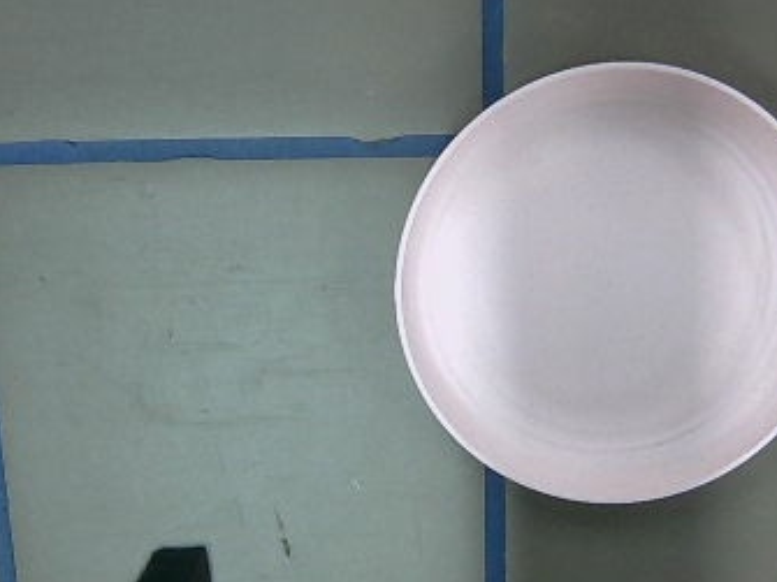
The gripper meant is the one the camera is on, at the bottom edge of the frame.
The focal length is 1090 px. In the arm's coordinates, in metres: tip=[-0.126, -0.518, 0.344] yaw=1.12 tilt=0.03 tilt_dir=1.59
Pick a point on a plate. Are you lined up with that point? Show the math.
Plate: pixel (618, 274)
Spot straight below the gripper: (479, 252)
Error right in the image: about 0.062 m
Error up in the image: about -0.012 m
Image right, in the arm's axes = (cos(yaw), sin(yaw)) = (cos(1.12), sin(1.12)) = (0.436, 0.900)
Image up, in the arm's axes = (-sin(yaw), cos(yaw)) = (-0.900, 0.436)
Move = error right * image right + error up * image up = 0.062 * (0.436, 0.900) + (-0.012) * (-0.900, 0.436) = (0.038, 0.051) m
New position = tip + move = (-0.126, -0.518) + (0.038, 0.051) = (-0.088, -0.467) m
Distance to move = sqrt(0.038^2 + 0.051^2) = 0.064 m
Lined up (within 0.02 m)? 0.064 >= 0.02, so no
